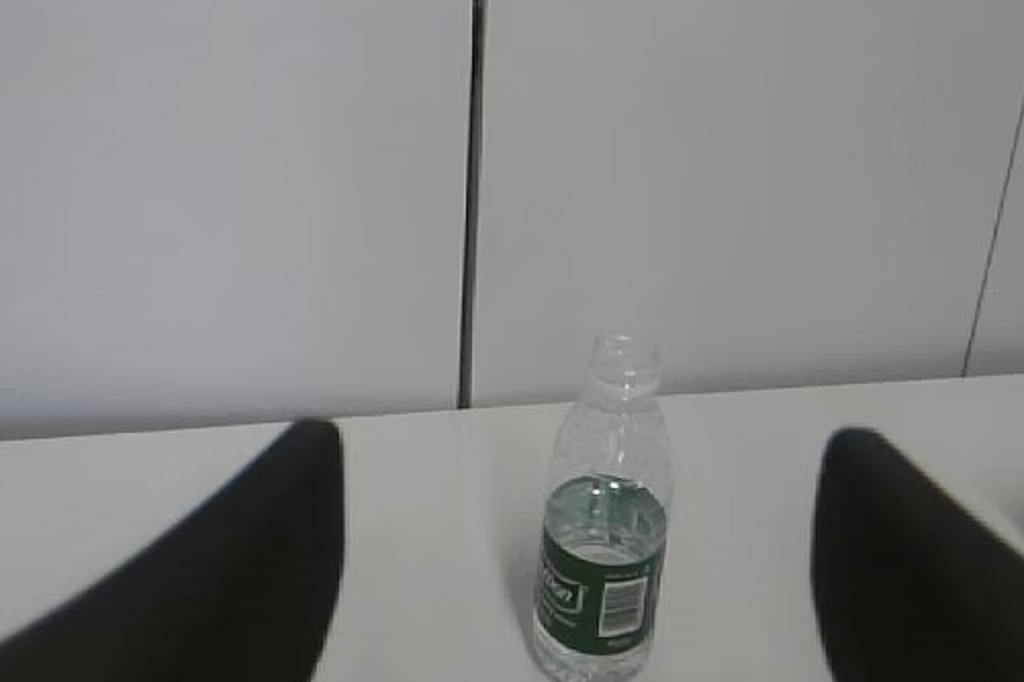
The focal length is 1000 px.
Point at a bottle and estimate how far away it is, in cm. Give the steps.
Position in the image: (610, 466)
Endpoints: (546, 506), (668, 522)
Apparent size = √((668 - 546)² + (522 - 506)²) = 123 px
Physical size ≈ 5.5 cm
Depth = focal length · physical size / apparent size = 1000 · 5.5 / 123 = 44.7 cm
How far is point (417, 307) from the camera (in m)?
0.658
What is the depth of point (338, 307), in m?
0.646
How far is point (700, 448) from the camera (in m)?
0.662
